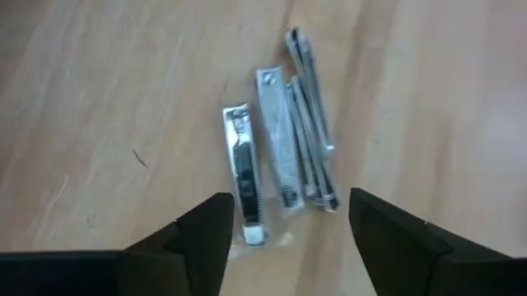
How wide must the gripper open to fit around the small shiny metal clipper at (236, 118)? [cm] -> 1.3 cm
How long is the small shiny metal clipper at (236, 118) in actual size? [cm] -> 7.7 cm
How far off is the silver nail clipper at (297, 42) from whoever took this picture? [cm] -> 16.0 cm
If you measured straight from the small shiny metal clipper at (236, 118) to the silver nail clipper at (297, 42) with a ruler, what would you get? [cm] -> 6.0 cm
